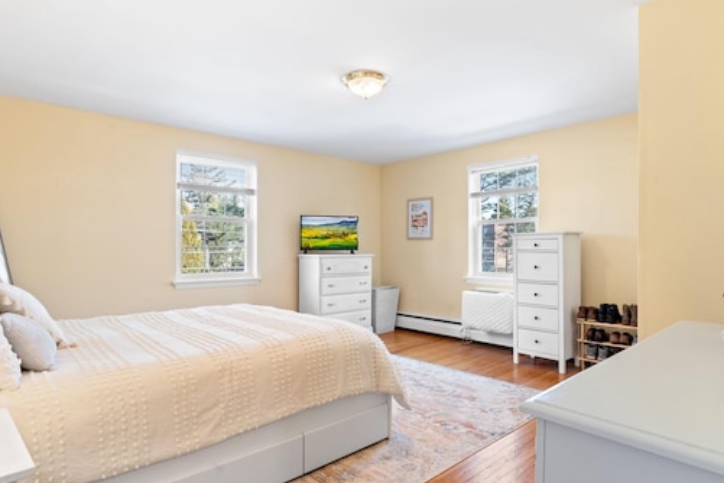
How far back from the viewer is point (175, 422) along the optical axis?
1.82 m

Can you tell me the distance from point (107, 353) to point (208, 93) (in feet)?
7.11

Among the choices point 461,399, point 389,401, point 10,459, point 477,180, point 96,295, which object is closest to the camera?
point 10,459

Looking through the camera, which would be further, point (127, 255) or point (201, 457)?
point (127, 255)

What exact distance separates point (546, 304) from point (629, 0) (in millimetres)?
2724

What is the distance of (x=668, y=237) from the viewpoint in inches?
80.2

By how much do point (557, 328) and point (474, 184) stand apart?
6.63 feet

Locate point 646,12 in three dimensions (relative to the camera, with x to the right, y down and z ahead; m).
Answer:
(1.43, -1.15, 2.11)

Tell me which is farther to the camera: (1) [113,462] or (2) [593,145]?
(2) [593,145]

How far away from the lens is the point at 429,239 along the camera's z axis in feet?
18.9

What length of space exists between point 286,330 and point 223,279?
2495mm

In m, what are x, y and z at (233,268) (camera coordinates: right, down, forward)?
(-1.45, 0.30, 4.94)

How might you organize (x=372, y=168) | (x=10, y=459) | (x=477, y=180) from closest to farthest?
(x=10, y=459), (x=477, y=180), (x=372, y=168)

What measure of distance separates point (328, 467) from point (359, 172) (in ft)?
14.3

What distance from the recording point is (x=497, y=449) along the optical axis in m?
2.54

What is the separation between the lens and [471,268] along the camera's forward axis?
17.5ft

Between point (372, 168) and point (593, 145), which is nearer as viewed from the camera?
point (593, 145)

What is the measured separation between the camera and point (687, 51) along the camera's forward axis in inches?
78.0

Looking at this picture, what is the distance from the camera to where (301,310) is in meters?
5.36

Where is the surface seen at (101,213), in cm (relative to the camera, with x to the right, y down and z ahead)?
(-235, -26, 398)

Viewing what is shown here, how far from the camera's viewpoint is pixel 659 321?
2.08m

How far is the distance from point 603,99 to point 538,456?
3.49 meters

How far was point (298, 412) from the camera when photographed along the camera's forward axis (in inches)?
87.8
